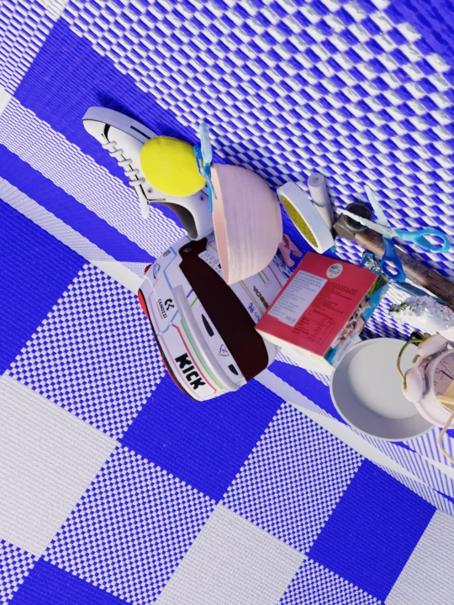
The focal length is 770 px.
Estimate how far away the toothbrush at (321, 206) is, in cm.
93.7
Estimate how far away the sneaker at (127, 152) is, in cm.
110.4
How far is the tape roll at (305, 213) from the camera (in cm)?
92.9
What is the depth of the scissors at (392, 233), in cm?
83.4
